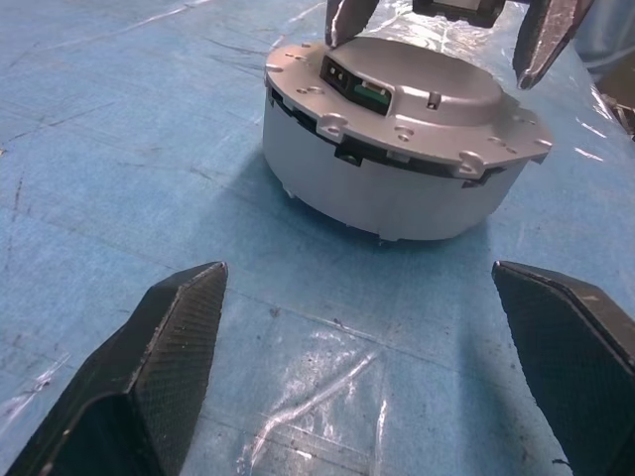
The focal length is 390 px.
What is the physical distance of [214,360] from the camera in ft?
0.30

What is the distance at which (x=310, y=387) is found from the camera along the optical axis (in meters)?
0.09

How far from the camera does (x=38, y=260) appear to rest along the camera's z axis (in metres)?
0.10

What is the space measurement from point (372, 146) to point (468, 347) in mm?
61

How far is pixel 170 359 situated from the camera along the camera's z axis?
6.7 cm

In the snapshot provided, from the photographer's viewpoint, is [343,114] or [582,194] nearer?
[343,114]

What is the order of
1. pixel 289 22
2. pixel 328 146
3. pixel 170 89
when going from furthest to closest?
pixel 289 22 → pixel 170 89 → pixel 328 146

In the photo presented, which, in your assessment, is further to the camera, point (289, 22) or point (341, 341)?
point (289, 22)

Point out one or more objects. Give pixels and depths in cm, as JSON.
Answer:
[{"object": "motor housing", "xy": [376, 189], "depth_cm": 10.7}]

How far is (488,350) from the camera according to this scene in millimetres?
108

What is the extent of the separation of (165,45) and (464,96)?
0.17 m

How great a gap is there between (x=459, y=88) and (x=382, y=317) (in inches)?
2.76

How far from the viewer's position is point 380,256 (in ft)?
0.41

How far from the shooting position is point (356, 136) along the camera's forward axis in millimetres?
98

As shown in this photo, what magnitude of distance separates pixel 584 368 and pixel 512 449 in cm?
3.5

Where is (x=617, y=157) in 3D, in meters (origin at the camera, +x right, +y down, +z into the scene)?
(0.168, -0.047, 0.219)

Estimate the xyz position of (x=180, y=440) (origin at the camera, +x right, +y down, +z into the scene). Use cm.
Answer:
(-2.5, 3.7, 7.1)

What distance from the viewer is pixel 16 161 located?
0.419ft
